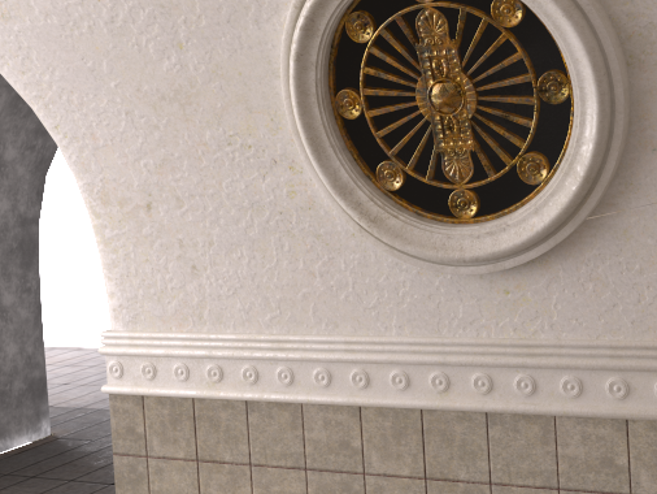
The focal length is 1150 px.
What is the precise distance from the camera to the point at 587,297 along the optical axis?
3837 mm

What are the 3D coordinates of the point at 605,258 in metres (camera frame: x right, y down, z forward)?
(0.92, 0.04, 3.78)

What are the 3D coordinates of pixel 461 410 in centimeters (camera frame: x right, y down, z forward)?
(47, 58, 409)

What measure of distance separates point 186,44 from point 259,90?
32 cm

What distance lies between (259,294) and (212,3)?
1121 mm

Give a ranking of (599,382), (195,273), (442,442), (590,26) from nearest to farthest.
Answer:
1. (590,26)
2. (599,382)
3. (442,442)
4. (195,273)

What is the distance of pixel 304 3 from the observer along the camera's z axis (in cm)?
387

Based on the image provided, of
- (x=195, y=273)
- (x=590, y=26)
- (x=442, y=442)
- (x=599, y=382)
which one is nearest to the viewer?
(x=590, y=26)

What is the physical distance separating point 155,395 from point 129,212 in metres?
0.75

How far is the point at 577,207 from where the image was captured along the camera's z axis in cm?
373

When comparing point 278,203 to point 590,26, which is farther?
point 278,203

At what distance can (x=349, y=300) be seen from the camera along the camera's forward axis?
14.0ft

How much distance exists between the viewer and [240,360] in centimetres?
454

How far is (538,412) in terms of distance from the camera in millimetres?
3950

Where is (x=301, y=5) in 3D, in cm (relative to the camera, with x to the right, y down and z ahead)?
(-9, -82, 388)

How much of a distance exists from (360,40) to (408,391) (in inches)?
50.3

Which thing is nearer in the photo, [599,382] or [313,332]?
[599,382]

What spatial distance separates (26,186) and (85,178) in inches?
145

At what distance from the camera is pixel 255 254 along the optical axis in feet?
14.5

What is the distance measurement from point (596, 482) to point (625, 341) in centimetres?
50

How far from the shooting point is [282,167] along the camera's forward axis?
4.27m

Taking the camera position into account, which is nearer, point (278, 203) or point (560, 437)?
point (560, 437)

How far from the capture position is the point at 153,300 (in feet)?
15.4
